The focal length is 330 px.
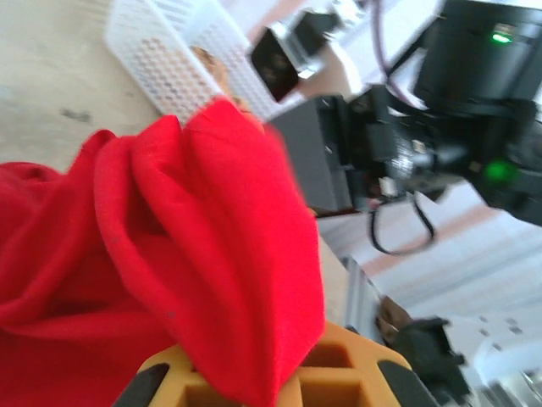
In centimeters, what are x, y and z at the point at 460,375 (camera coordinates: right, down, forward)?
(20.7, 18.7, 35.1)

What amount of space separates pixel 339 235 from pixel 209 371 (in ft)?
2.228

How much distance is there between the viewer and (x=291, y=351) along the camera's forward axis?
6.1cm

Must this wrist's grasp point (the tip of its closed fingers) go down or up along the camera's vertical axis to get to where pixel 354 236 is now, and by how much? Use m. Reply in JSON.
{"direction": "down", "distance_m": 0.042}

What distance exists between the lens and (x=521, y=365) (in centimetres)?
34.1

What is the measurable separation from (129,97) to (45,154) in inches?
6.50

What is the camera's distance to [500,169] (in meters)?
0.212

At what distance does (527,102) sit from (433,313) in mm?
640

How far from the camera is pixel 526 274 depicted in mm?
634

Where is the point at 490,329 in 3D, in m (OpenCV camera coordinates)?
(0.248, 0.142, 0.363)

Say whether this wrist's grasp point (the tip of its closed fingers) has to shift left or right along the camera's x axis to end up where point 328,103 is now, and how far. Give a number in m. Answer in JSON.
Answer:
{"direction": "right", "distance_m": 0.031}

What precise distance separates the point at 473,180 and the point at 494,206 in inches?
0.89

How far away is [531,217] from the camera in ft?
0.707

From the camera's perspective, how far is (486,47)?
0.180m

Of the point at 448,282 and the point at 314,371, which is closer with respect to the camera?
the point at 314,371

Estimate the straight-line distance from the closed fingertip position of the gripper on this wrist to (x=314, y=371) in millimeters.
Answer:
34

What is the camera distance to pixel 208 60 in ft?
1.756

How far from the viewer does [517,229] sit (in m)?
0.611

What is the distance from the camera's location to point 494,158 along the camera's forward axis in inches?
8.46

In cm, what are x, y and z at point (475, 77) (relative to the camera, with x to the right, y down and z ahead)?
(12.0, -7.1, 18.8)

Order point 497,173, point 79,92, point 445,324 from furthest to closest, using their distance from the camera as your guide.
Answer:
point 445,324 > point 79,92 > point 497,173

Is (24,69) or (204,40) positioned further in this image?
(204,40)

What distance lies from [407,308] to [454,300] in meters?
0.096

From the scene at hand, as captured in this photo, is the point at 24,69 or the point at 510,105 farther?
the point at 24,69

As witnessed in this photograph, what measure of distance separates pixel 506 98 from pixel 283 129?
0.144m

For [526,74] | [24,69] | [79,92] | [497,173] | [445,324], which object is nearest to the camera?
[526,74]

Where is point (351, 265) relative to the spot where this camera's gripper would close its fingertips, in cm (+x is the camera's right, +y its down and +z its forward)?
(17.8, 10.2, 60.5)
